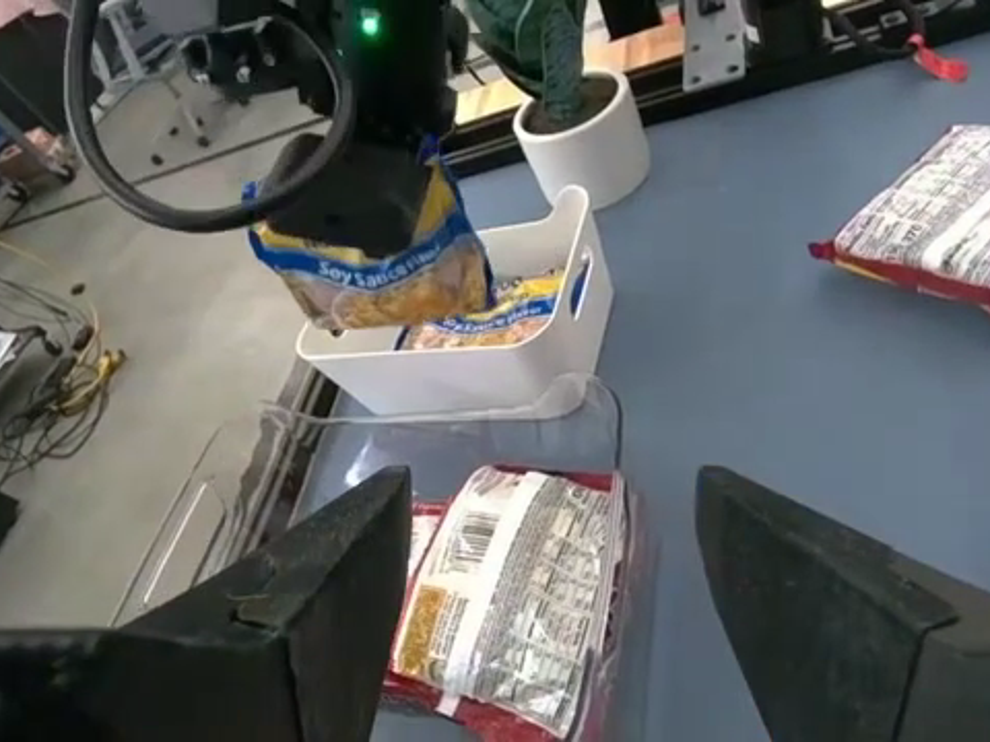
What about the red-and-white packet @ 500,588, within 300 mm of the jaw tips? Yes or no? yes
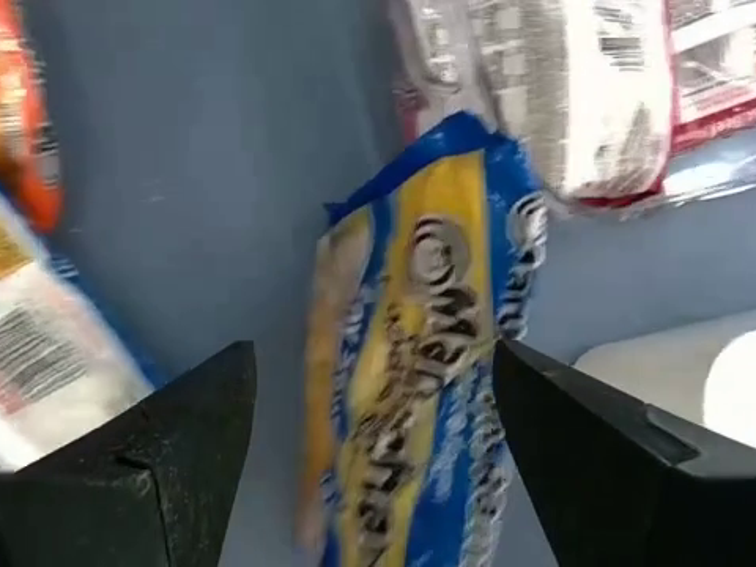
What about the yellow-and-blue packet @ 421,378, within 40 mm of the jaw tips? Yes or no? yes
